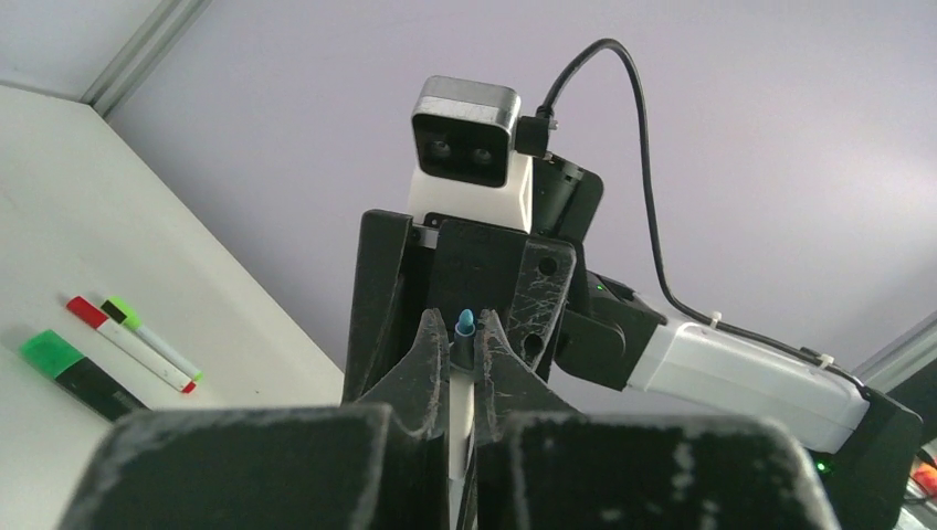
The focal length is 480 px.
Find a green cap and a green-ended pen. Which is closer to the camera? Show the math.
Green cap: at (50, 353), depth ≈ 34.3 cm
Green-ended pen: at (115, 306), depth ≈ 42.0 cm
Compare the depths: 34.3 < 42.0
Answer: green cap
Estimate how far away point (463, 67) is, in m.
0.650
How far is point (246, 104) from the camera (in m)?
0.678
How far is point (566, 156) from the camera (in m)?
0.651
